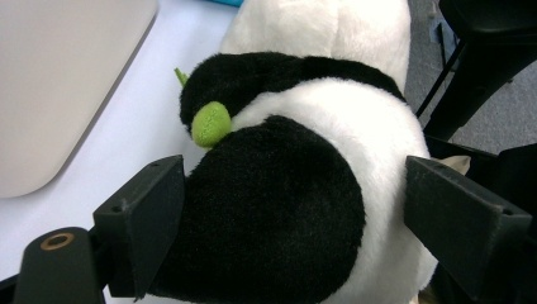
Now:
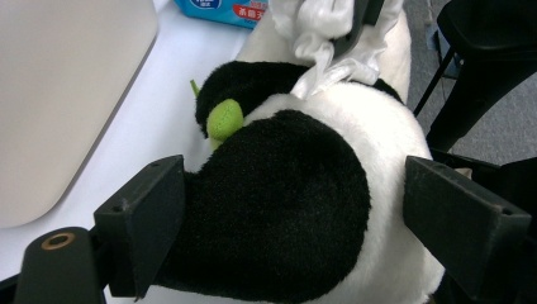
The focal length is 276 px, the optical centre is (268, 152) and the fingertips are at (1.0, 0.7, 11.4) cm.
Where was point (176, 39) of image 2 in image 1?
[176, 18]
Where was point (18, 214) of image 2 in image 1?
[17, 185]
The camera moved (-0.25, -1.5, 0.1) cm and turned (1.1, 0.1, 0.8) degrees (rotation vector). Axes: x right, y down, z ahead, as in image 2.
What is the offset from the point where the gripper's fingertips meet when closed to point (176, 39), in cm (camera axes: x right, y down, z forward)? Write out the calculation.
Same point in image 1: (176, 18)
Lens distortion: small, but the shift is too small to rely on once the turn is undone
Depth ≈ 30.2 cm
Right of the camera = (x − centre x) × depth ÷ focal length = (176 − 268) × 30.2 ÷ 276 = -10.1 cm
Down from the camera = (y − centre y) × depth ÷ focal length = (39 − 152) × 30.2 ÷ 276 = -12.4 cm
Offset = (right, down, depth) − fingertips = (-10.1, -12.4, 30.2) − (1.0, 0.7, 11.4) = (-11.1, -13.1, 18.8) cm
If I closed now, would that point be between the fingertips? no
